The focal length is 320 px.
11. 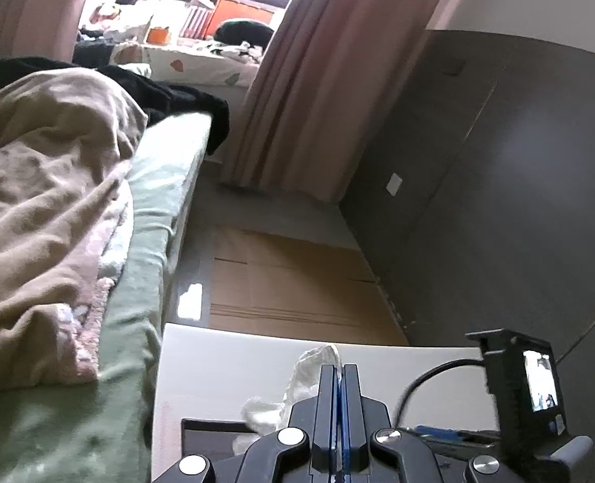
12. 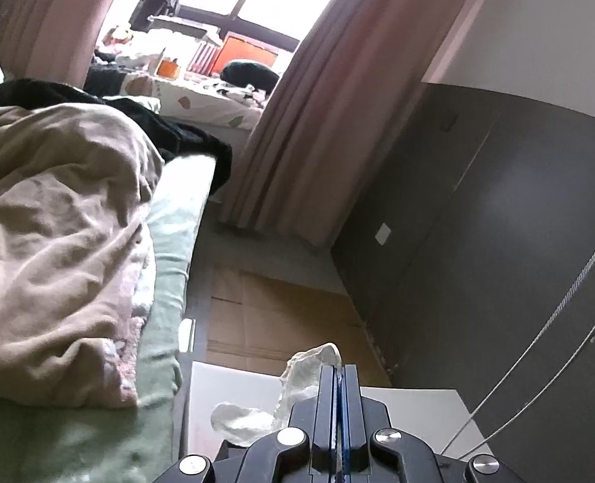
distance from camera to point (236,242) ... 1.57 m
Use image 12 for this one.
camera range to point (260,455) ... 0.06 m
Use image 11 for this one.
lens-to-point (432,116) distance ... 1.15 m
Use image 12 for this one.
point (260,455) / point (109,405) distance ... 0.25 m
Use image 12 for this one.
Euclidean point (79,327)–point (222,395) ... 0.17 m
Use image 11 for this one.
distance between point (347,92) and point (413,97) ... 0.31 m
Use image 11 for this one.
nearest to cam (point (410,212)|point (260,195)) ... Point (410,212)
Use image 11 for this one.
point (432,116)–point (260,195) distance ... 0.92 m
